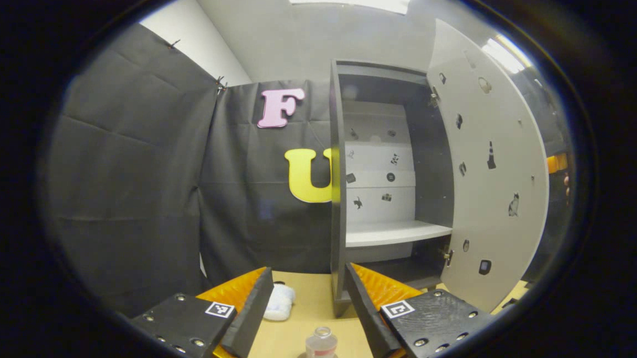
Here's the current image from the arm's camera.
I'd like the distance from the camera to the spot at column 379, row 215. (in cm)
Answer: 23.1 cm
What's farther from the viewpoint: the spot at column 261, row 204 or the spot at column 400, row 201?
Answer: the spot at column 261, row 204
What's the camera's distance to the spot at column 206, row 148? (in cm)
Answer: 28.0 cm
Quick one: depth of the spot at column 448, row 202? (in cm)
Answer: 15.4 cm
What's the depth to the spot at column 300, row 51? (in cm)
Answer: 57.2 cm
